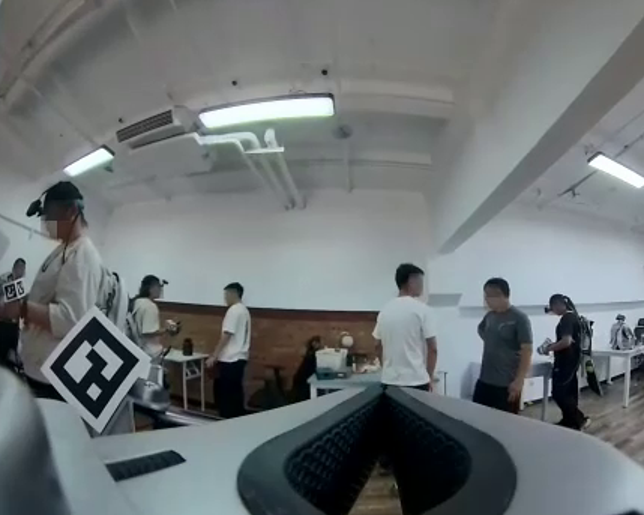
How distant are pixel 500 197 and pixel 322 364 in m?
2.23

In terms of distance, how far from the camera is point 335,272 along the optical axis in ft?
9.40

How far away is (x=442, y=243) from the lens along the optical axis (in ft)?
7.71

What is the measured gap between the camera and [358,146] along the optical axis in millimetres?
2659

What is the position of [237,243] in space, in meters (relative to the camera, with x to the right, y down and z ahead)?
(-1.160, -0.190, 3.189)

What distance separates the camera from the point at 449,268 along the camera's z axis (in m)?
2.59

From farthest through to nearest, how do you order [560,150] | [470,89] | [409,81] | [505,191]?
[409,81] > [470,89] > [505,191] > [560,150]

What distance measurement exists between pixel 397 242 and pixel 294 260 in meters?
1.34

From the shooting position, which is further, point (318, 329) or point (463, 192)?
point (318, 329)

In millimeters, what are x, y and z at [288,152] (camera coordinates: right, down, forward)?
(-450, -1305, 2802)

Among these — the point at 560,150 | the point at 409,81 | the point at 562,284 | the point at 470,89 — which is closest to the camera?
the point at 560,150

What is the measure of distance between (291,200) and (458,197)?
2149 millimetres

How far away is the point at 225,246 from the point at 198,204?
3.001 ft

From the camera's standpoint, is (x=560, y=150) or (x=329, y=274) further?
(x=329, y=274)

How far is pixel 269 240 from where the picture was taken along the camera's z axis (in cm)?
312.6

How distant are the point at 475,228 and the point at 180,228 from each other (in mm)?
3948

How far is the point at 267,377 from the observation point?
2.70m

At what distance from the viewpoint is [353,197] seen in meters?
3.12

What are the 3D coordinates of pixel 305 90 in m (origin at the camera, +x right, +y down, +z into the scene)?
(-0.247, -1.678, 2.096)

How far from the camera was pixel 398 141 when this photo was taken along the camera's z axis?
247.7cm

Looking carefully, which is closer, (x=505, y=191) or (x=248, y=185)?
(x=505, y=191)

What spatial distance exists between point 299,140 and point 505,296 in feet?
8.96

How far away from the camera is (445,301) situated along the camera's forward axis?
2429mm
